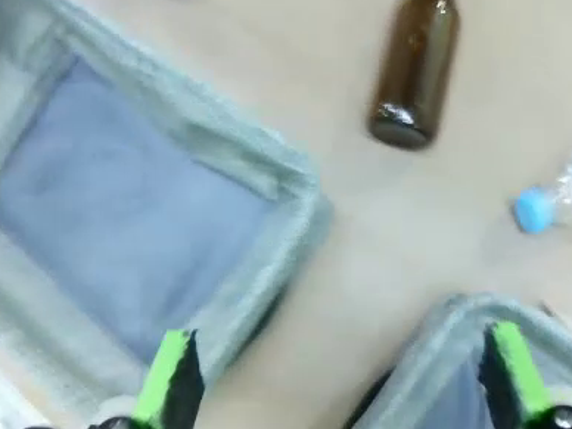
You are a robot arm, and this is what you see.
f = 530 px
So how far away from us is the surface at (75, 168) in this picture?
41.6 cm.
How far away from the viewer does the surface at (230, 148) sit?
34.8 cm.
From where this photo was taken, how far away is the surface at (233, 72)?
42.4 cm.
